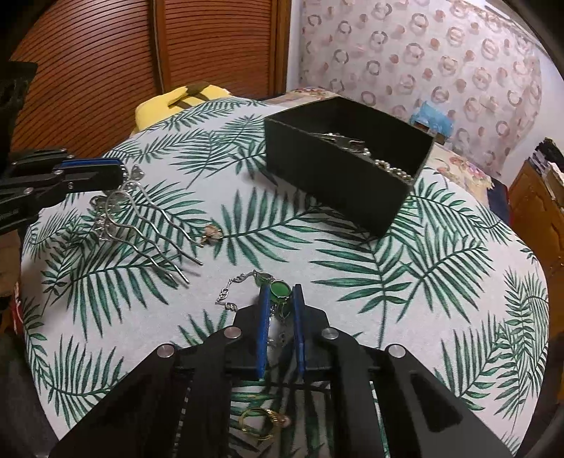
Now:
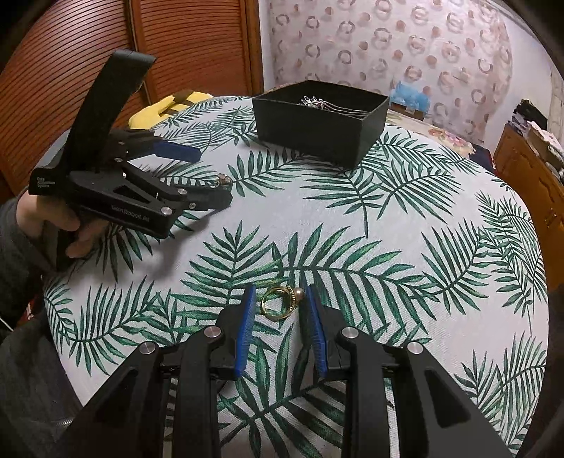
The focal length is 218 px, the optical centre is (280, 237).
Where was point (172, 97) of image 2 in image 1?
[185, 88]
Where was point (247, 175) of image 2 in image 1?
[243, 229]
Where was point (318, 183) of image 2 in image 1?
[333, 258]
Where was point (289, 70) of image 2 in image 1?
[315, 72]
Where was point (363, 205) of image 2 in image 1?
[384, 299]
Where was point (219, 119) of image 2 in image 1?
[225, 130]
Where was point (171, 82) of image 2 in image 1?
[188, 71]
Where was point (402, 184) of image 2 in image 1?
[433, 265]
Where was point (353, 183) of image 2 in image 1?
[377, 262]
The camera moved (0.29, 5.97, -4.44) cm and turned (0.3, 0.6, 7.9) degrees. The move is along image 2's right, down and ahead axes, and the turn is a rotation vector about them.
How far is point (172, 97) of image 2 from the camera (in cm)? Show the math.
In image 1: (185, 88)
Lens distortion: too large to triangulate
Depth by eye ≈ 56.7 cm
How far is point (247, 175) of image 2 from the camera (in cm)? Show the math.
In image 1: (243, 229)
Lens distortion: small
Corrected for the turn = (243, 229) rotated by (-0.3, -0.6, -7.9) degrees = (240, 235)
Disparity in y = 235 - 175 = 60 px
Pixels from centre = 235 - 237 = -2 px
Depth = (focal length × move down - pixels from centre × move ahead) / disparity = (218 × 5.97 - (-2) × (-4.44)) / 60 = (1301.46 - 8.88) / 60 = 1292.58 / 60 = 21.5 cm
